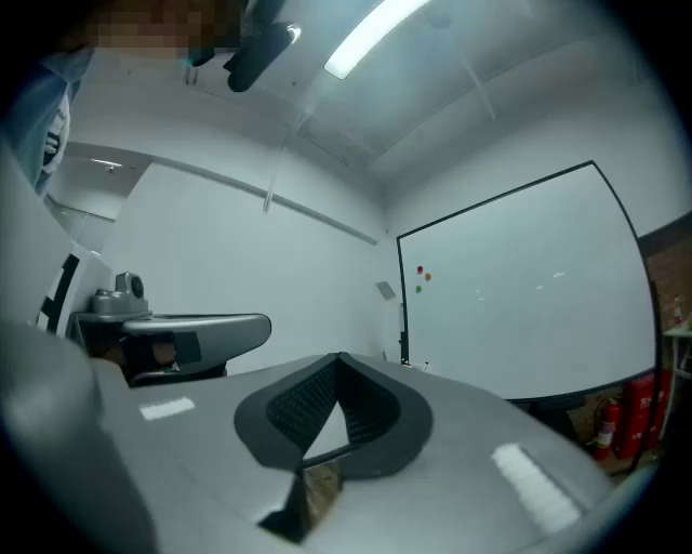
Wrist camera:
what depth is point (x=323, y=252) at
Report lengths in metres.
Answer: approx. 1.39 metres
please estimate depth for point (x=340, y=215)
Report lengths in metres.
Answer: approx. 1.54 metres
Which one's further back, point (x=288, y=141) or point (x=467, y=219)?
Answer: point (x=288, y=141)
